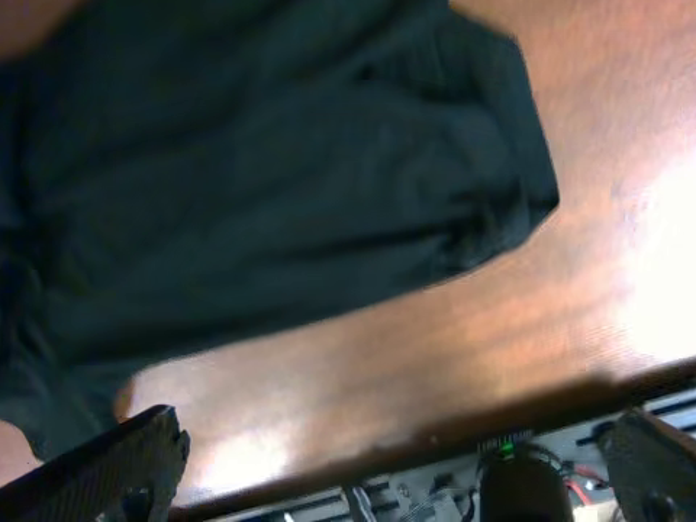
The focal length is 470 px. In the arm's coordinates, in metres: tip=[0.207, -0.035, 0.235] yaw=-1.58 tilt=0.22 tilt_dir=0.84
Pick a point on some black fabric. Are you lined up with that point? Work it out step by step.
Black fabric: pixel (237, 166)
Spot straight below the gripper: (455, 213)
Gap right in the image ≈ -0.157 m
Gap up in the image ≈ 0.029 m
Image right, in the arm's axes = (cos(yaw), sin(yaw)) = (cos(-1.58), sin(-1.58)) = (-0.009, -1.000)
Image up, in the arm's axes = (-sin(yaw), cos(yaw)) = (1.000, -0.009)
Move = gap right × image right + gap up × image up = -0.157 × (-0.009, -1.000) + 0.029 × (1.000, -0.009) = (0.030, 0.157) m
New position = tip + move = (0.207, -0.035) + (0.030, 0.157) = (0.237, 0.122) m
Length of the move = √(0.030² + 0.157²) = 0.160 m
Lined up (within 0.02 m)? 0.160 ≥ 0.02, so no
